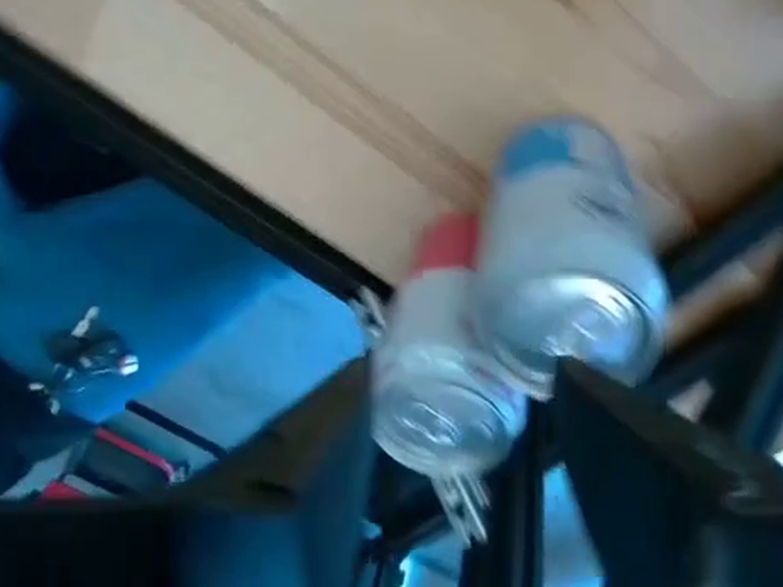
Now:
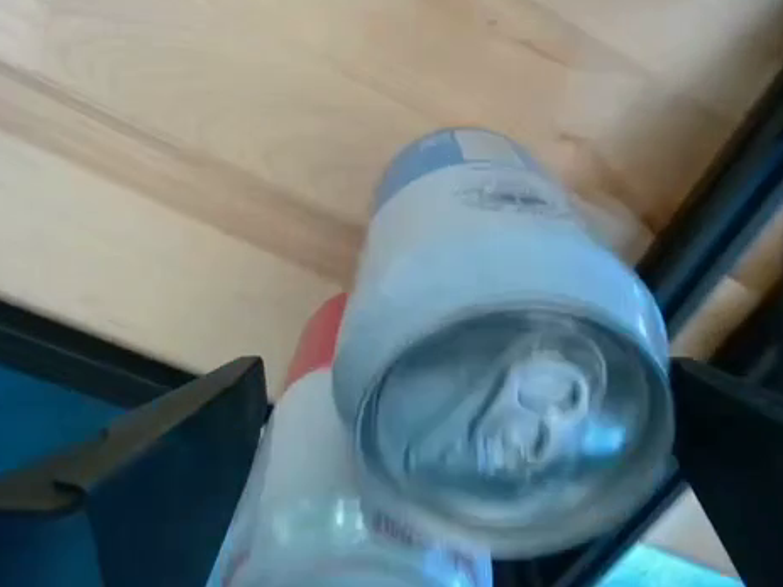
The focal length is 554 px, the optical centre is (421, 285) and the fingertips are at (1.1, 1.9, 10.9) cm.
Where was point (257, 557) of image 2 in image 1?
[398, 368]
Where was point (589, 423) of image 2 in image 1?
[609, 343]
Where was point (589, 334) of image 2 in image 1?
[619, 294]
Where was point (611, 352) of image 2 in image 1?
[629, 306]
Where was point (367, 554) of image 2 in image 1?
[462, 379]
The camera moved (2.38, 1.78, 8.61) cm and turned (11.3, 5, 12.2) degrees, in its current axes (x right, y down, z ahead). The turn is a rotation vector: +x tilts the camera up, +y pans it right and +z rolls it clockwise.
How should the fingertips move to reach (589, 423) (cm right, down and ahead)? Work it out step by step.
Same point in image 1: (609, 343)
Lens distortion: small, but the point shifts too little to triangulate reliably
Estimated depth ~ 10.0 cm
Right of the camera = (x - centre x) * depth / focal length = (589 - 421) * 10.0 / 554 = 3.0 cm
Down from the camera = (y - centre y) * depth / focal length = (423 - 285) * 10.0 / 554 = 2.5 cm
Offset = (right, down, depth) - fingertips = (3.0, 2.5, 10.0) - (1.1, 1.9, 10.9) = (1.9, 0.6, -0.9) cm
Would closing now pinch that exact spot? maybe
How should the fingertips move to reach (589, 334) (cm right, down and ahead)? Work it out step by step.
Same point in image 1: (619, 294)
Lens distortion: small
Without the rotation = (619, 294) rotated by (-11.3, -5, -12.2) degrees = (578, 366)
Shift in y = 366 - 334 = 32 px
Pixels from centre = 366 - 285 = 81 px
Depth = (focal length * move down - pixels from centre * move ahead) / shift = (554 * 1.78 - 81 * 8.61) / 32 = (986.12 - 697.41) / 32 = 288.71 / 32 = 9.0 cm
Right of the camera = (x - centre x) * depth / focal length = (589 - 421) * 9.0 / 554 = 2.7 cm
Down from the camera = (y - centre y) * depth / focal length = (334 - 285) * 9.0 / 554 = 0.8 cm
Offset = (right, down, depth) - fingertips = (2.7, 0.8, 9.0) - (1.1, 1.9, 10.9) = (1.6, -1.1, -1.9) cm
Would closing now pinch that exact spot? maybe
